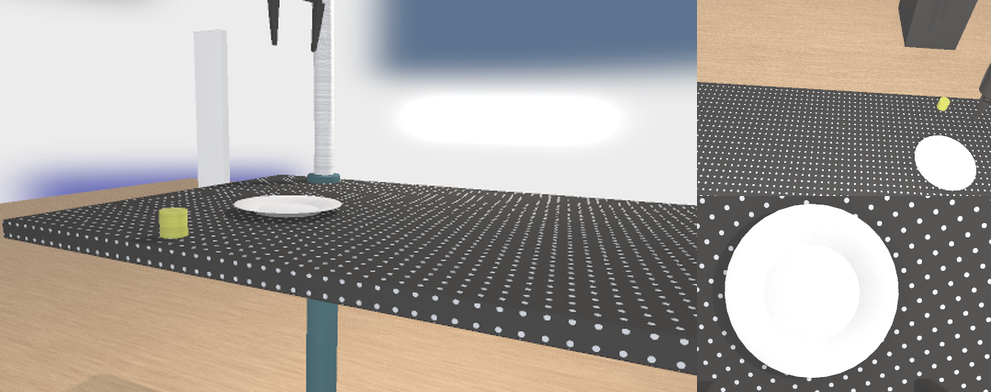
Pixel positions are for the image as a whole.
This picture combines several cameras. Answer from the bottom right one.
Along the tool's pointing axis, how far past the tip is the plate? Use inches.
11.0
